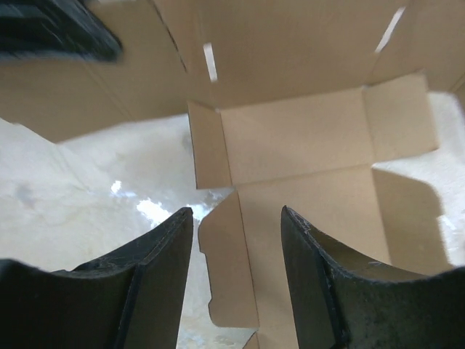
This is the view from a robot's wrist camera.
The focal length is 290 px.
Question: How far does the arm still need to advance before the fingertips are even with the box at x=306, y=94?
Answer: about 0.104 m

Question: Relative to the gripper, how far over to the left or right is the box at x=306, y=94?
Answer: 0.052 m to the right

